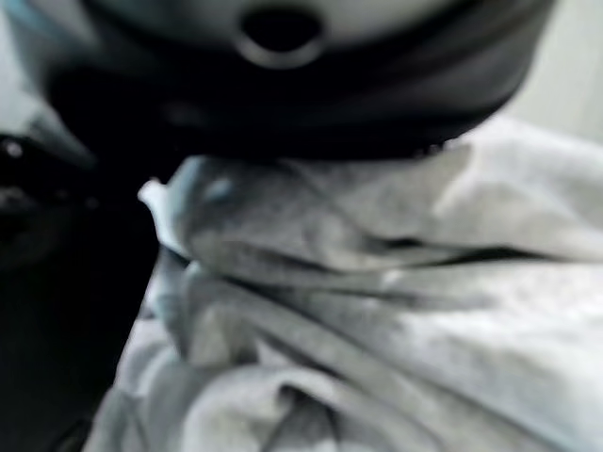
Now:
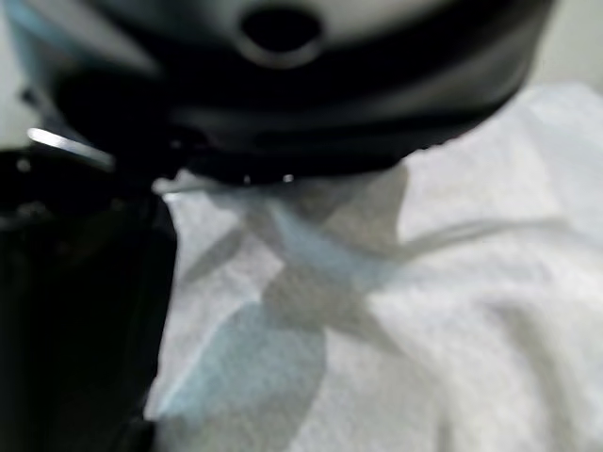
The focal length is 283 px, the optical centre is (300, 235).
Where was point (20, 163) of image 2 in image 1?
on the gripper
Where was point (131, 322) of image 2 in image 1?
on the gripper
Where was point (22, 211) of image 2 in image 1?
on the gripper
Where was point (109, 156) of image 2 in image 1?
on the gripper
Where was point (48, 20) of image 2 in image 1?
on the gripper
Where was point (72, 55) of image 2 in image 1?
on the gripper
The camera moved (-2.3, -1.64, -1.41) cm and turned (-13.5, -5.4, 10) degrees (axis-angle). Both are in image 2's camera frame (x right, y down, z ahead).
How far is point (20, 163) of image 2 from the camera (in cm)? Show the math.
Match in image 1: it moves with the camera, so can't triangulate
Depth ≈ 4.5 cm
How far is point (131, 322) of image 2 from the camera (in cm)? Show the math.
Match in image 1: it moves with the camera, so can't triangulate
Depth ≈ 5.5 cm
